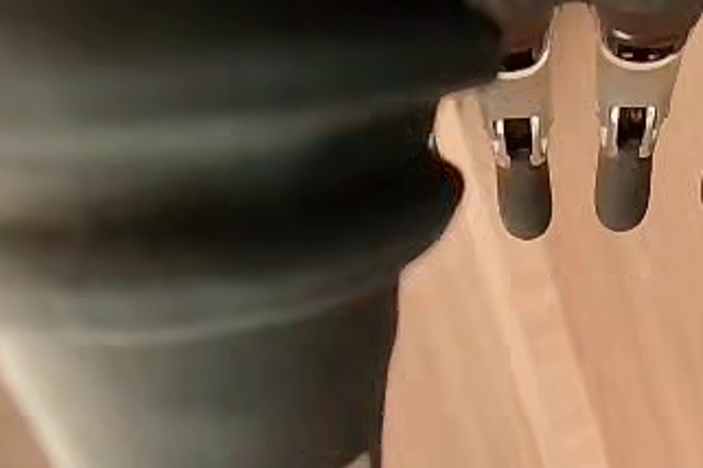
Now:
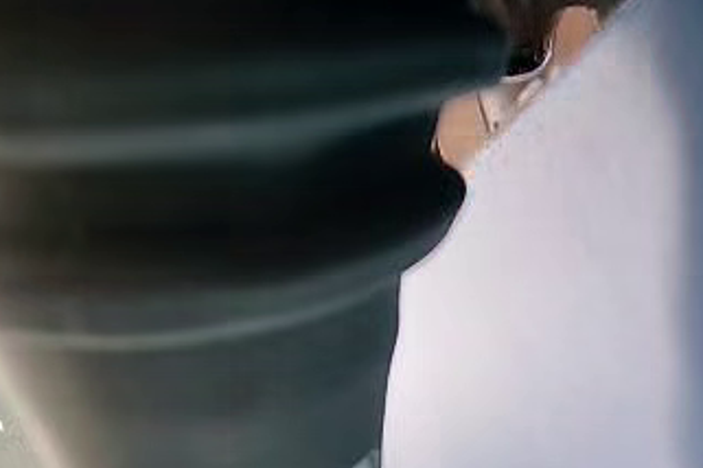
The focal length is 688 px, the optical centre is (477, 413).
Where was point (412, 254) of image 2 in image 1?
on the gripper
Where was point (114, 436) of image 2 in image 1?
on the gripper
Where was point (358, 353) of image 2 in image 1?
on the gripper
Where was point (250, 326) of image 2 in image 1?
on the gripper
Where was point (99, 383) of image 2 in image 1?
on the gripper
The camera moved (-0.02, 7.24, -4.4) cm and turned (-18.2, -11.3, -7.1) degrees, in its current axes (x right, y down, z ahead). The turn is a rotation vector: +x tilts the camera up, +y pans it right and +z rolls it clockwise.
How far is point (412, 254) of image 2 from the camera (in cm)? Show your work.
Same point in image 1: it moves with the camera, so can't triangulate
Depth by eye ≈ 6.6 cm
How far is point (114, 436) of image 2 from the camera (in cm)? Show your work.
Same point in image 1: it moves with the camera, so can't triangulate
Depth by eye ≈ 7.0 cm
